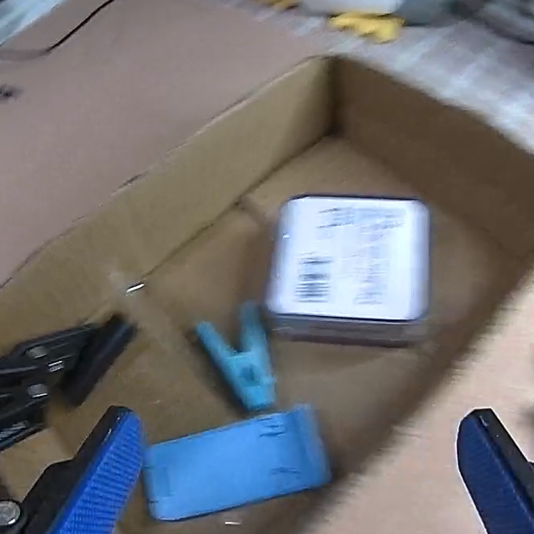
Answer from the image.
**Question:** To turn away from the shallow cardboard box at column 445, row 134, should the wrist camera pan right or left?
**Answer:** Left.

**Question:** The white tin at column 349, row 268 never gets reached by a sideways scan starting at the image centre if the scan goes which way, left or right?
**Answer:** Left.

